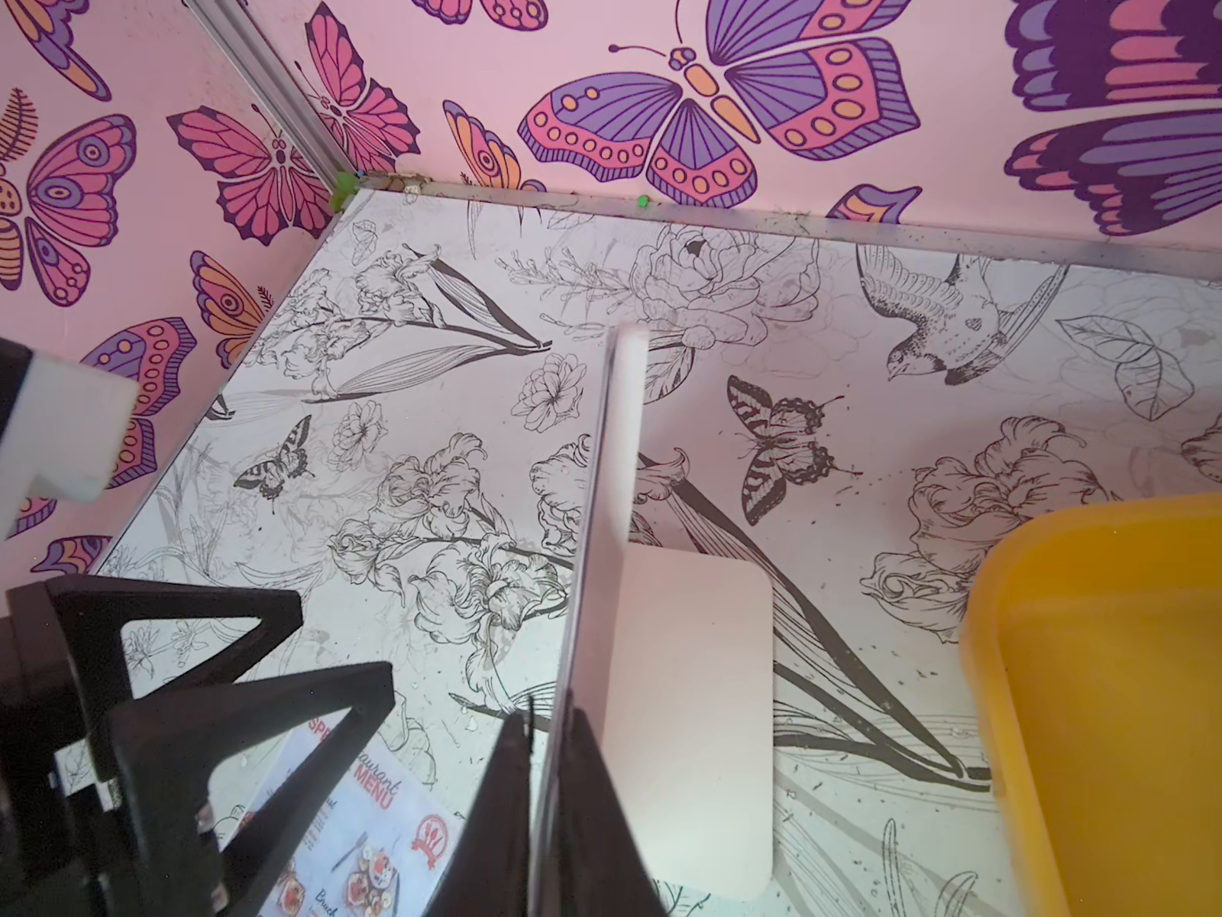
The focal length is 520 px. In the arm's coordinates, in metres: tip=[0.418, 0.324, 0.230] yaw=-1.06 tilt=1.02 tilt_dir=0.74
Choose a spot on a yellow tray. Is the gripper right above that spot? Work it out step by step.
Yellow tray: pixel (1126, 619)
Going straight down, the gripper lands at: (679, 760)
Error right in the picture ≈ 0.203 m
Error up in the picture ≈ 0.053 m
Picture right, in the arm's axes = (cos(yaw), sin(yaw)) = (cos(-1.06), sin(-1.06)) = (0.489, -0.872)
Picture up, in the arm's axes = (-sin(yaw), cos(yaw)) = (0.872, 0.489)
Move = error right · picture right + error up · picture up = 0.203 · (0.489, -0.872) + 0.053 · (0.872, 0.489) = (0.145, -0.151) m
Target = tip + move = (0.418, 0.324) + (0.145, -0.151) = (0.563, 0.173) m
Length of the move = √(0.145² + (-0.151)²) = 0.209 m
Lined up (within 0.02 m)? 0.209 ≥ 0.02, so no
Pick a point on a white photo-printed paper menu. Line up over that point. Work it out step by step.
White photo-printed paper menu: pixel (366, 867)
Going straight down, the gripper lands at: (679, 760)
Error right in the picture ≈ -0.186 m
Error up in the picture ≈ -0.053 m
Picture right, in the arm's axes = (cos(yaw), sin(yaw)) = (cos(-1.06), sin(-1.06)) = (0.489, -0.872)
Picture up, in the arm's axes = (-sin(yaw), cos(yaw)) = (0.872, 0.489)
Move = error right · picture right + error up · picture up = -0.186 · (0.489, -0.872) + (-0.053) · (0.872, 0.489) = (-0.137, 0.136) m
Target = tip + move = (0.418, 0.324) + (-0.137, 0.136) = (0.281, 0.460) m
Length of the move = √((-0.137)² + 0.136²) = 0.193 m
Lined up before the move (within 0.02 m)? 0.193 ≥ 0.02, so no
